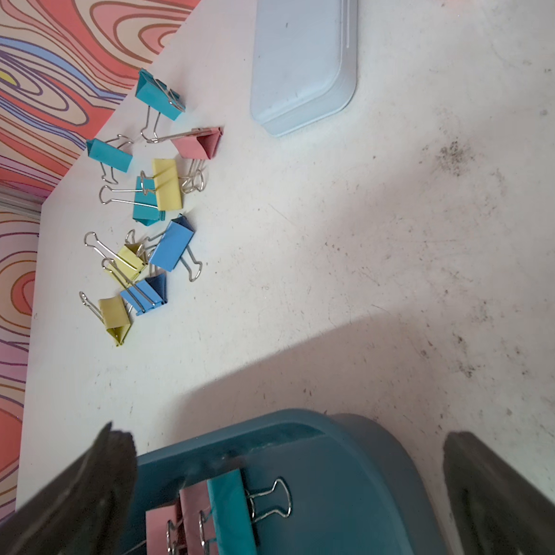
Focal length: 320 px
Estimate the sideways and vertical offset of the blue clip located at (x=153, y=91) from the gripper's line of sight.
left: 16.7 cm, up: 9.4 cm
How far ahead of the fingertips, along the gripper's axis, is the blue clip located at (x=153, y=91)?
35.4 cm
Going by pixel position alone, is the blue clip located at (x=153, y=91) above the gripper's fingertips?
yes
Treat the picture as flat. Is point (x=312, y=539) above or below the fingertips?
below
